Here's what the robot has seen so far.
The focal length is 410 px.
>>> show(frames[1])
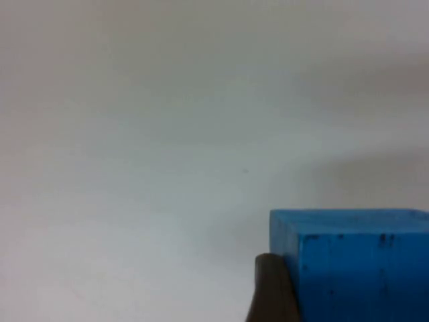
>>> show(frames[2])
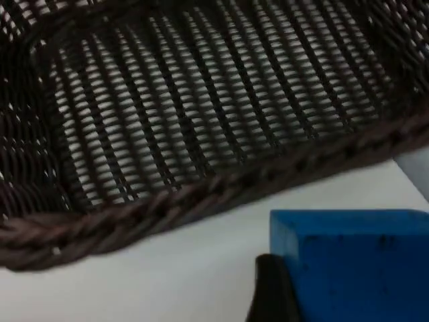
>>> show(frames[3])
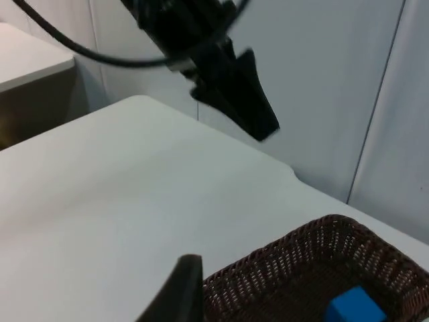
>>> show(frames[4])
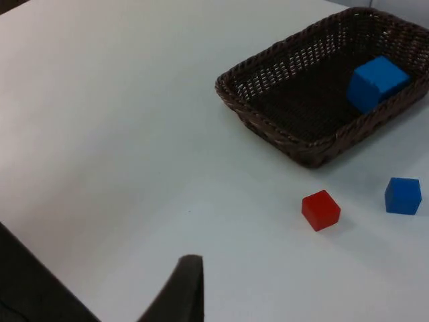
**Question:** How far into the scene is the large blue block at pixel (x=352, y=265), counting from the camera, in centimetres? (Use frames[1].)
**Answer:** around 9.3 centimeters

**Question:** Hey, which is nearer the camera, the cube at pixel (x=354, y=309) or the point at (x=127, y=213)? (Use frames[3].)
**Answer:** the cube at pixel (x=354, y=309)

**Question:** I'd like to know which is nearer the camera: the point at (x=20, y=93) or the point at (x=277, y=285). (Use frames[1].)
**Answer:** the point at (x=277, y=285)

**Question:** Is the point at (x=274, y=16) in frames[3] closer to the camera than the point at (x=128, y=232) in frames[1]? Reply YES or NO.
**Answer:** NO

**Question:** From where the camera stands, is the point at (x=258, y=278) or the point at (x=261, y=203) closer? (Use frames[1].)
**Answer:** the point at (x=258, y=278)

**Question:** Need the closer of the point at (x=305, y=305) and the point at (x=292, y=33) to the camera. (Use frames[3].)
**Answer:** the point at (x=305, y=305)

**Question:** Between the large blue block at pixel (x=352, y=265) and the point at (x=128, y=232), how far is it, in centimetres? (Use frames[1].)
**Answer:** around 15.1 centimeters

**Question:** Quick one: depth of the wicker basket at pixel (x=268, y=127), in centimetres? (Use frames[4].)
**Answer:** around 47.0 centimeters

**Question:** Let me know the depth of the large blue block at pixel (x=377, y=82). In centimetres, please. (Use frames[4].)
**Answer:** around 50.3 centimeters

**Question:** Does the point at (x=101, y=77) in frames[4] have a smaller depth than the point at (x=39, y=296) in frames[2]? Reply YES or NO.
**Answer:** NO

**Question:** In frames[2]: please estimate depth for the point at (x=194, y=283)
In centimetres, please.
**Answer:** around 44.3 centimeters

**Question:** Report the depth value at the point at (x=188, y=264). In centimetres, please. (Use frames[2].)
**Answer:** around 45.2 centimeters

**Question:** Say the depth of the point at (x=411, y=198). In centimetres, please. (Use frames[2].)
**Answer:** around 54.5 centimeters

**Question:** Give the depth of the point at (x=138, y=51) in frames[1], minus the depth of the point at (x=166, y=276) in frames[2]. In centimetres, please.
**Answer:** -21.9 centimeters

